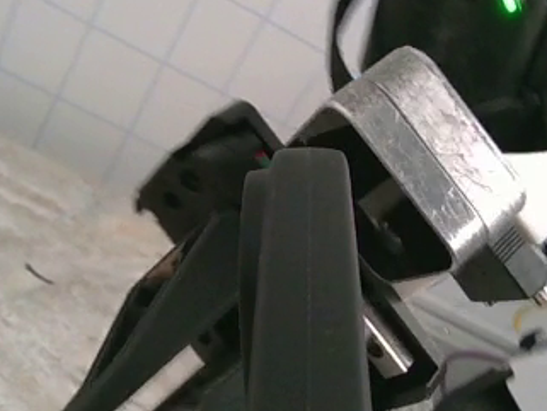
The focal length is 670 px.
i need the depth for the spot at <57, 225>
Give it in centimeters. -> 58.0 centimeters.
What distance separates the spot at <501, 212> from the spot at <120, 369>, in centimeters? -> 9.1 centimeters.
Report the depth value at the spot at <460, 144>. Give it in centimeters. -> 13.1 centimeters.
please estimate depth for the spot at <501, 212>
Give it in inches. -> 5.1 inches.
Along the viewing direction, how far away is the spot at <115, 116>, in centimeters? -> 69.9 centimeters.
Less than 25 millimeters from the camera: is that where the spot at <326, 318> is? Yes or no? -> No.
